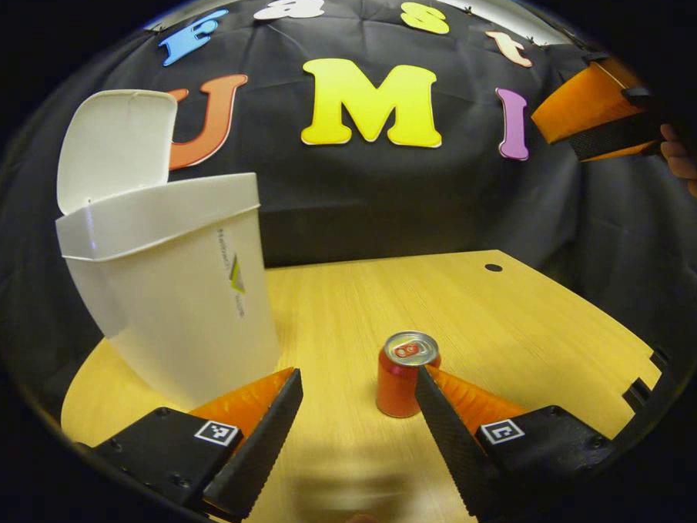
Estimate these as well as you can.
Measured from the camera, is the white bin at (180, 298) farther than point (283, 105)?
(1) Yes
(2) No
(2) No
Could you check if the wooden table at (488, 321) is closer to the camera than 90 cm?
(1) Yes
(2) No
(1) Yes
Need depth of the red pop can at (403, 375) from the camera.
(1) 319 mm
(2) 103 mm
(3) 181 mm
(3) 181 mm
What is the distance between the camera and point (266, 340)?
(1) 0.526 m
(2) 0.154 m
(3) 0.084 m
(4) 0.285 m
(4) 0.285 m
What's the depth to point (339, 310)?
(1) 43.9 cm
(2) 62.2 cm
(1) 43.9 cm
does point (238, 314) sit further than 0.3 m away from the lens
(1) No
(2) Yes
(1) No
